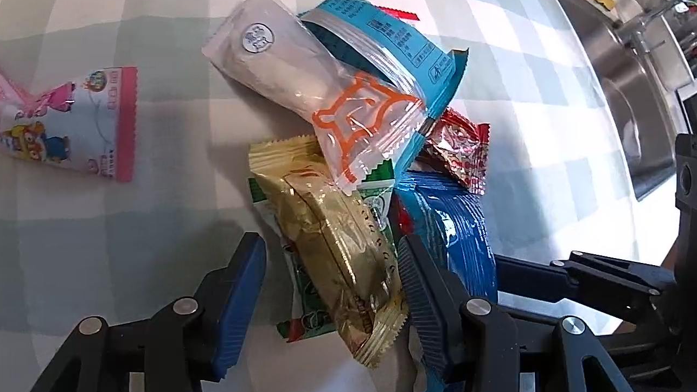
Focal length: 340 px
Am I right that the gold packet is wider than 20 millimetres? (yes/no)
Answer: Yes.
Where in the image can you see a teal packet?
Answer: (385, 38)
Checking: how far is the pink packet located at (49, 119) from my camera right now?
Answer: The distance from the camera to the pink packet located at (49, 119) is 116 millimetres.
